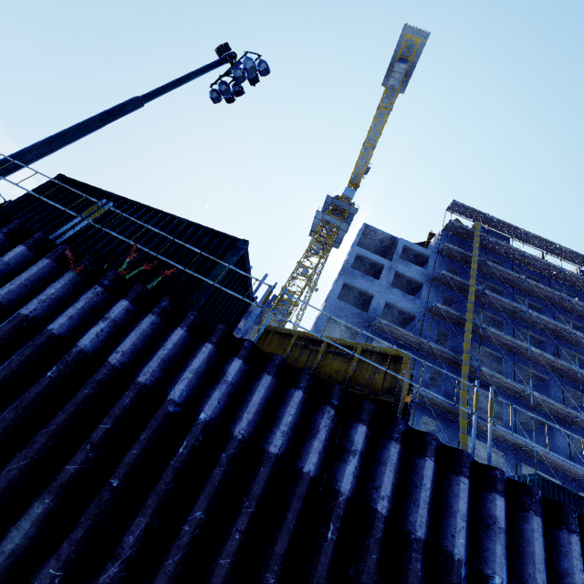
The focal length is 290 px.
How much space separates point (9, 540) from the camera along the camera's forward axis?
9.53 ft

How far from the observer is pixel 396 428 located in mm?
4168

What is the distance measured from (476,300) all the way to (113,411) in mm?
30723

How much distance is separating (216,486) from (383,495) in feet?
6.81

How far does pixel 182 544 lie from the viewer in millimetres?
3111

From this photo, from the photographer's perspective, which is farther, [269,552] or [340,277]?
[340,277]

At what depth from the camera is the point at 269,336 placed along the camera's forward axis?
292 inches

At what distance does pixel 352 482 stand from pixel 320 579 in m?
1.00

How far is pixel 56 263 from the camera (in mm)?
4727

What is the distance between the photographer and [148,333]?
14.3 ft

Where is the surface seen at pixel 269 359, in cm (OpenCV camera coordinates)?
(-34, 102, 446)

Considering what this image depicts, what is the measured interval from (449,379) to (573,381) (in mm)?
11601

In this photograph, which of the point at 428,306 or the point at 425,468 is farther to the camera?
the point at 428,306

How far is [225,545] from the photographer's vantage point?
3172 mm

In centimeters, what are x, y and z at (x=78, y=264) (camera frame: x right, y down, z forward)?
(-351, -46, 479)

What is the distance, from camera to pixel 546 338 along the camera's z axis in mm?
26547

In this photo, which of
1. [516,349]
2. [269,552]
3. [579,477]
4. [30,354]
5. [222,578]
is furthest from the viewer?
[516,349]

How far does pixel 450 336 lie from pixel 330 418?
2455cm

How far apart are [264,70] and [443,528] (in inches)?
603

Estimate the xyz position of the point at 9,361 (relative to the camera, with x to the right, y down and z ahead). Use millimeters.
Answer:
(-3653, 903, 3777)

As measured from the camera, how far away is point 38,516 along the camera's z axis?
9.98 feet

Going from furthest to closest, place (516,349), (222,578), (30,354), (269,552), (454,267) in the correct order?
1. (454,267)
2. (516,349)
3. (30,354)
4. (269,552)
5. (222,578)
